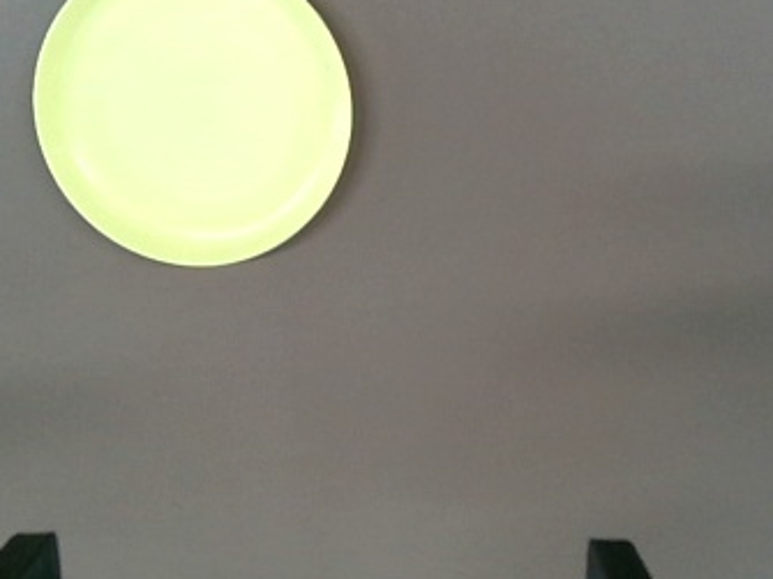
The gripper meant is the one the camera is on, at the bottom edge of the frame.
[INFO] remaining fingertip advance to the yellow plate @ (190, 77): 15 inches
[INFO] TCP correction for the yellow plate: Left 4 inches / up 4 inches
